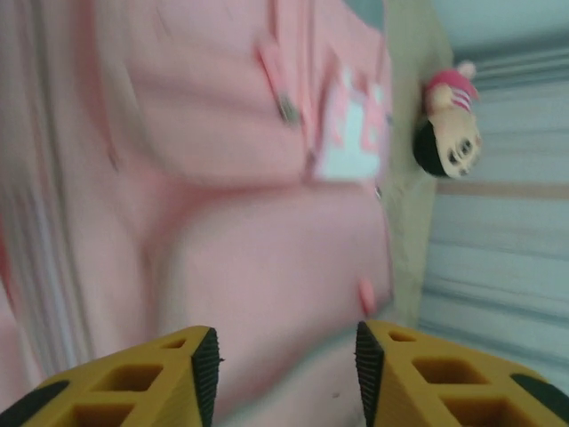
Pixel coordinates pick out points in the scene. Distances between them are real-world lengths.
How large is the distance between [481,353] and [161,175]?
113 millimetres

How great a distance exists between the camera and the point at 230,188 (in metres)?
0.155

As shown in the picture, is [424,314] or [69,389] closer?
[69,389]

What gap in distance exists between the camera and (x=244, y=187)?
161 millimetres

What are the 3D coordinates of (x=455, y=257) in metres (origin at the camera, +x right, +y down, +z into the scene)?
(0.362, 0.096, 0.713)

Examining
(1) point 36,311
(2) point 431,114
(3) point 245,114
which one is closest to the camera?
(1) point 36,311

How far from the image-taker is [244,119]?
0.518ft

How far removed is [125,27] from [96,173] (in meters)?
0.051

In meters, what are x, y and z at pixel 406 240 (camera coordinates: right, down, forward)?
(0.215, 0.050, 0.592)

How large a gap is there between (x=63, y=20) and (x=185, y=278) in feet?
0.318

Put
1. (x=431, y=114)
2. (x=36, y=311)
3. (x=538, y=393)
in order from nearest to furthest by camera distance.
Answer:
(x=538, y=393), (x=36, y=311), (x=431, y=114)

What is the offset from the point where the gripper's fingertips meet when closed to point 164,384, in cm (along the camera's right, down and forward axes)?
(-2.2, -0.3, -3.1)

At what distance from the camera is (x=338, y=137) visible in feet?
0.760

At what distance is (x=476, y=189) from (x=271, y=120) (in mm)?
678

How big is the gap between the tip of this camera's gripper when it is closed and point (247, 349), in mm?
93

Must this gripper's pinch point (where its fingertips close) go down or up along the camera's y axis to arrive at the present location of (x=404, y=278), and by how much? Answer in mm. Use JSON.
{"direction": "down", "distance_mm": 83}

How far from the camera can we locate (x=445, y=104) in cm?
54.0

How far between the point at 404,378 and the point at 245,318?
0.121 meters

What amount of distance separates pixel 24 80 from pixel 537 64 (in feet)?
2.813

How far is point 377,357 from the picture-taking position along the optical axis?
0.075m

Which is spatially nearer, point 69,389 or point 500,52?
point 69,389

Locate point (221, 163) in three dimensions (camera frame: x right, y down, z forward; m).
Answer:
(-0.025, -0.021, 0.149)

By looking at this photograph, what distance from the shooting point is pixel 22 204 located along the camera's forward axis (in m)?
0.109

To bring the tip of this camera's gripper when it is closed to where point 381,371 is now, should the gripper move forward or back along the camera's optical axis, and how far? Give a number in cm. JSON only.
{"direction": "back", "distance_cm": 2.1}

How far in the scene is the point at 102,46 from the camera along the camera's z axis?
109 mm

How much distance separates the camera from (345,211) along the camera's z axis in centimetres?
24.8

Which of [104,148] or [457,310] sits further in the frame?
[457,310]
